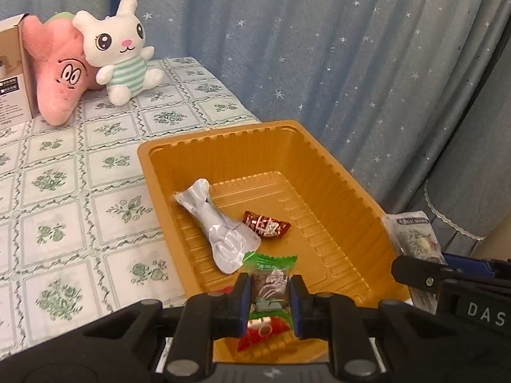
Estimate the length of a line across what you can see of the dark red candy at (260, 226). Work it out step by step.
Actual span ≈ 4.8 cm
Endpoints: (243, 221), (285, 233)
Apparent span = √((285 − 243)² + (233 − 221)²) = 44 px
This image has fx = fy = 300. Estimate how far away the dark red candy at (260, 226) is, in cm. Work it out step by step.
Distance from the camera = focal length × actual span ÷ apparent span = 300 × 4.8 ÷ 44 = 32.7 cm
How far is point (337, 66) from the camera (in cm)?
86.7
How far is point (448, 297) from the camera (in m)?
0.126
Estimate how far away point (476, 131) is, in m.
0.873
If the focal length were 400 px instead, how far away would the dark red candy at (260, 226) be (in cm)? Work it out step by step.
Distance from the camera = focal length × actual span ÷ apparent span = 400 × 4.8 ÷ 44 = 43.6 cm
